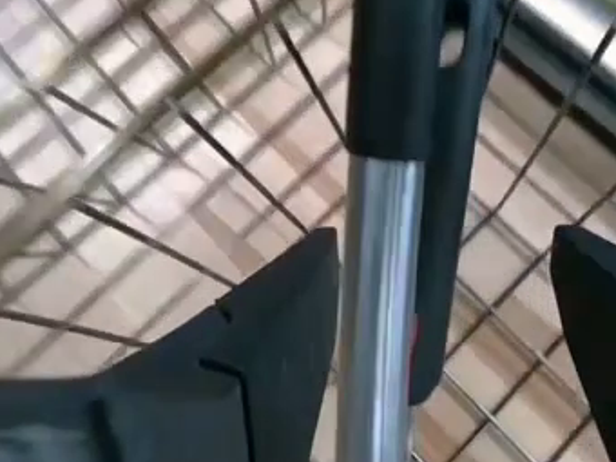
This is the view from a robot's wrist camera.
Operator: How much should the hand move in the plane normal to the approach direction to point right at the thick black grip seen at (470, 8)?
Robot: Right: 0.6 cm; up: 3.9 cm.
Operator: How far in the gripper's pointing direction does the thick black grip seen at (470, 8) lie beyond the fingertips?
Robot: 4.0 cm.
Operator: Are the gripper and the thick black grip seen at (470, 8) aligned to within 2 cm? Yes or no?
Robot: No.
